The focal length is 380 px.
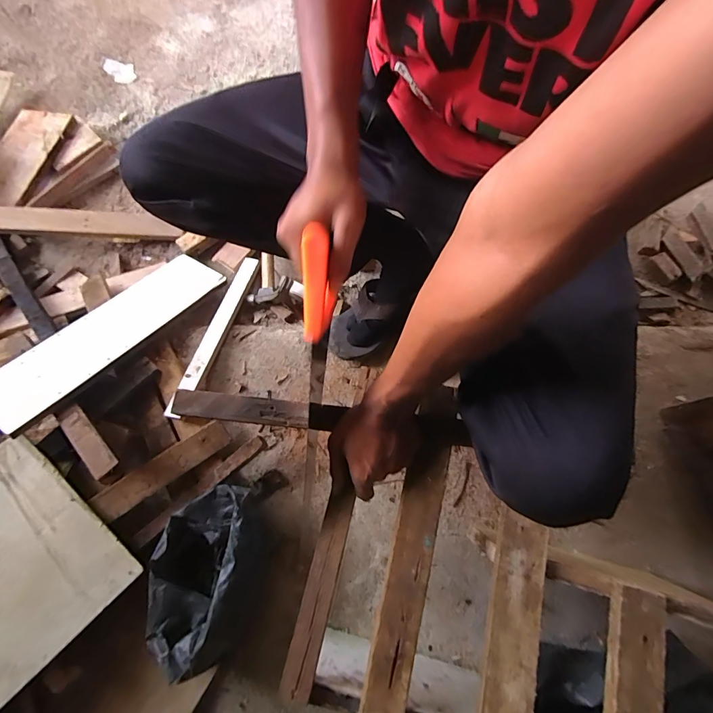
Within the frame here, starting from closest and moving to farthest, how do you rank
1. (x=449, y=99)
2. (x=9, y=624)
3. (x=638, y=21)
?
(x=638, y=21)
(x=449, y=99)
(x=9, y=624)

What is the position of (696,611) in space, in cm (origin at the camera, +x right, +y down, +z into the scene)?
(36.8, 27.7, 41.5)

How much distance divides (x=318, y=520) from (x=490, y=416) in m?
0.372

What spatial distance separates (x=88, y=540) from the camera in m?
0.531

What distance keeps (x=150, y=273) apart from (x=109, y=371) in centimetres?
22.4

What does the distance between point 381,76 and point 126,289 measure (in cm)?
57.7

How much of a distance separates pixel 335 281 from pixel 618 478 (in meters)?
0.288

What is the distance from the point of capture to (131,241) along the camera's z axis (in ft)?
2.634

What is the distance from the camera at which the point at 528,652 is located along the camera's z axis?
398 mm

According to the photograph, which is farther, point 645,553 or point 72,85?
point 72,85

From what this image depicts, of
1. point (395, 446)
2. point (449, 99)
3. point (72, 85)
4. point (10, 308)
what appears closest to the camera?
point (449, 99)

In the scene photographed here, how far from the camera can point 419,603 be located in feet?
1.364

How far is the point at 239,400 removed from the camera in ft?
1.558

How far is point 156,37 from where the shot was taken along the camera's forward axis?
1.003 metres

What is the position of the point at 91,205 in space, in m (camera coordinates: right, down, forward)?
(-0.566, -0.323, 0.819)

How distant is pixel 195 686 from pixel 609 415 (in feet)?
2.061

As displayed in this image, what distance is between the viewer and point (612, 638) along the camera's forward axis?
40.4 centimetres

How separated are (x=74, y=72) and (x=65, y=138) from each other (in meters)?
0.270

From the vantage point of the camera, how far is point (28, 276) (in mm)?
745

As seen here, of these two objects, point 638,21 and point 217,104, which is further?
point 217,104

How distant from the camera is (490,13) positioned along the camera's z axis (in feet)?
0.619

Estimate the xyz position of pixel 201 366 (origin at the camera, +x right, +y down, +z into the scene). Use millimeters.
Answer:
(-264, 18, 653)

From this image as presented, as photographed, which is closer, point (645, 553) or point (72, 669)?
point (72, 669)
